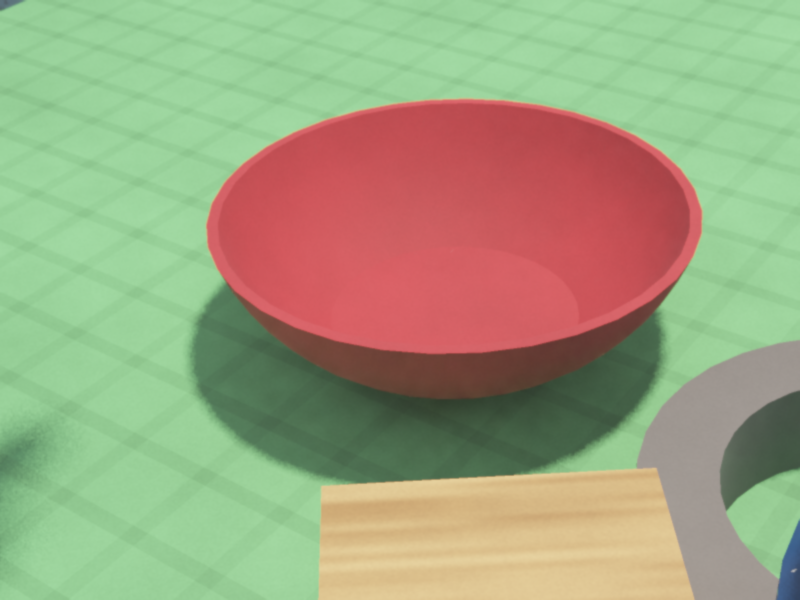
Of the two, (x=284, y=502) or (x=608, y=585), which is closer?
(x=608, y=585)

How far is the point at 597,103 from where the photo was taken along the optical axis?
0.47 m

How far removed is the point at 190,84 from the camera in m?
0.49

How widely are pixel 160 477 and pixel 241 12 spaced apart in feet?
0.95

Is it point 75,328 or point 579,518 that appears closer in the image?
point 579,518

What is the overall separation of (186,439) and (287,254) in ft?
0.21

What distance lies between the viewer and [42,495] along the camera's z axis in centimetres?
30.9

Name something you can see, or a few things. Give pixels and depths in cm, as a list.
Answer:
- bowl [454, 243]: 38.4 cm

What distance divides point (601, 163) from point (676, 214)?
3.9 centimetres

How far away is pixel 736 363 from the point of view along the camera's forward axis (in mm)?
300

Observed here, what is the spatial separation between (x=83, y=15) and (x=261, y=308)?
299 mm

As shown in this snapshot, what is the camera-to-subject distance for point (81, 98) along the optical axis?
488mm

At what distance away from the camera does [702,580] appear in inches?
9.67

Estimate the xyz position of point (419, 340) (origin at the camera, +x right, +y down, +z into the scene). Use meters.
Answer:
(0.005, 0.011, 0.346)

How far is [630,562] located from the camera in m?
0.21

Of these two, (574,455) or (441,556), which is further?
(574,455)

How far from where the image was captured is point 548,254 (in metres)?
0.37

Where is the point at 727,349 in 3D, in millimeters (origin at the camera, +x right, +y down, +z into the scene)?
(86, 13, 344)
